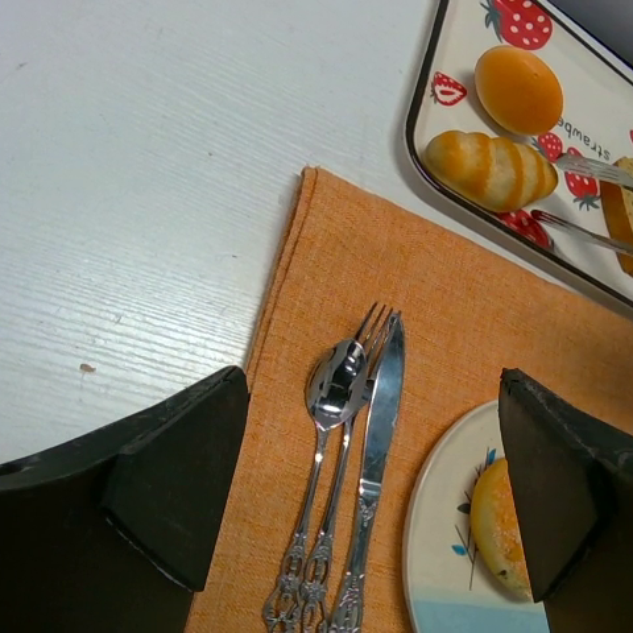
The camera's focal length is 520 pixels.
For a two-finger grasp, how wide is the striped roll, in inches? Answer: around 2.3in
